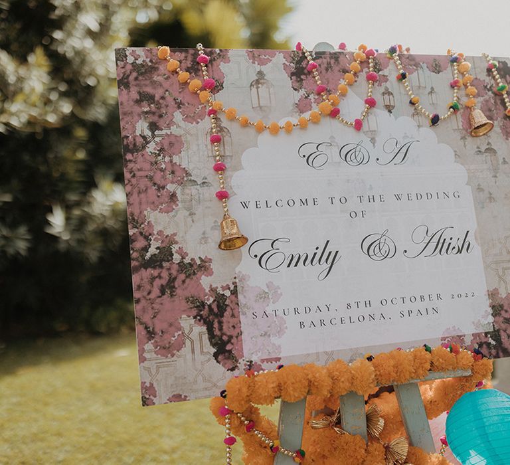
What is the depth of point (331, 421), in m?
1.112
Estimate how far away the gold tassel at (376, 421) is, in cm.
110.4
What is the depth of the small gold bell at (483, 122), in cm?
123.5
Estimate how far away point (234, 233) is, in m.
1.025
